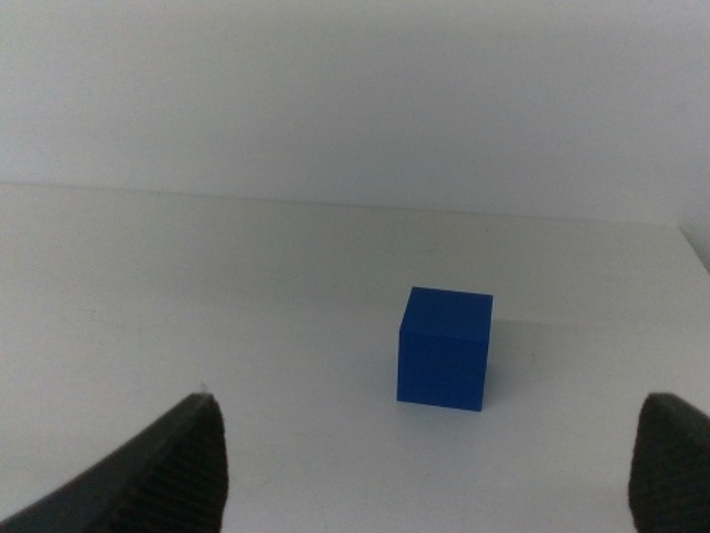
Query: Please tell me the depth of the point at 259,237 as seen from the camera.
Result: Approx. 584 mm
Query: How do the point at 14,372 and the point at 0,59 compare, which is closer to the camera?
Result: The point at 14,372
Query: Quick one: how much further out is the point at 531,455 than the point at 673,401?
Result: Approx. 241 mm
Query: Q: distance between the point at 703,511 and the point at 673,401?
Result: Approx. 21 mm
